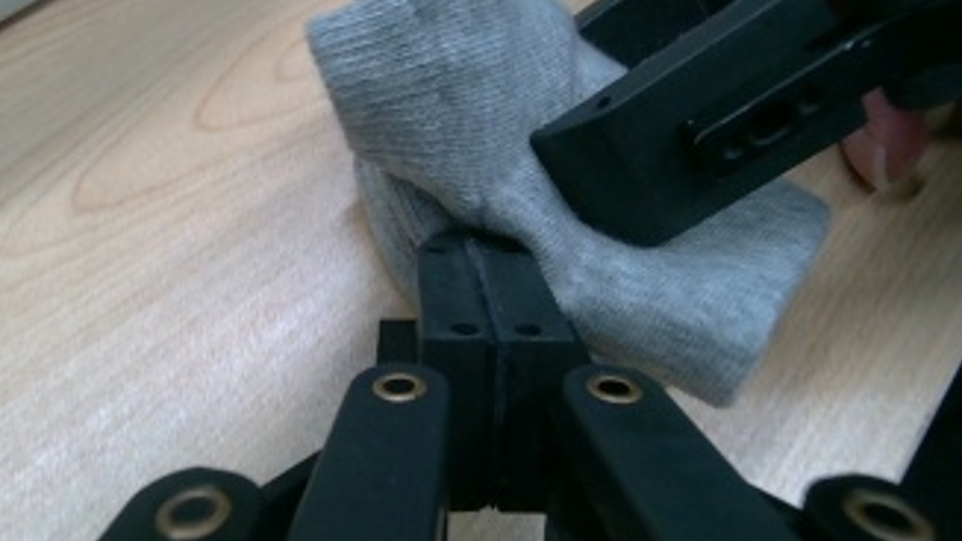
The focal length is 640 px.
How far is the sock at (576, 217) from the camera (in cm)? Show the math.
Physical size ≈ 7.6 cm
Edge pixels: (327, 12), (758, 367)
Size in the image = √((758 - 327)² + (367 - 12)²) = 558 px
Depth = focal length × physical size / size in the image = 640 × 7.6 / 558 = 8.7 cm
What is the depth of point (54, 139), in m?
0.13
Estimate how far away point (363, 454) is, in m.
0.06
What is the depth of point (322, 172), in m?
0.13
